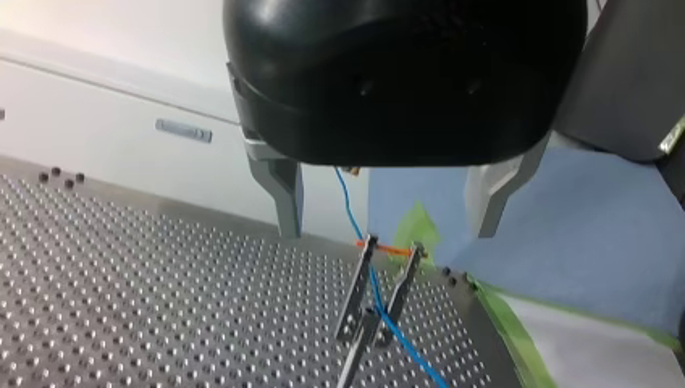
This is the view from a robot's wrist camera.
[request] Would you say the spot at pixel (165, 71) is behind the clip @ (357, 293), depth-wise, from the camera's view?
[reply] Yes.
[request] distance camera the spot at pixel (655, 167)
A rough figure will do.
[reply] That's 111 centimetres.
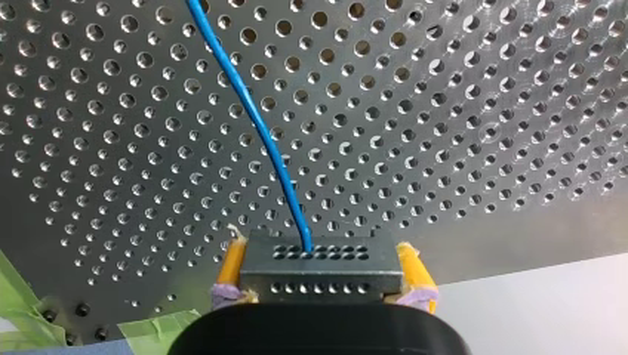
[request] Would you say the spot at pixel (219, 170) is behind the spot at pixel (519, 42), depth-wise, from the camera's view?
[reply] Yes.
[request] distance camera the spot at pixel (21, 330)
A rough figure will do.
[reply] That's 36 centimetres.
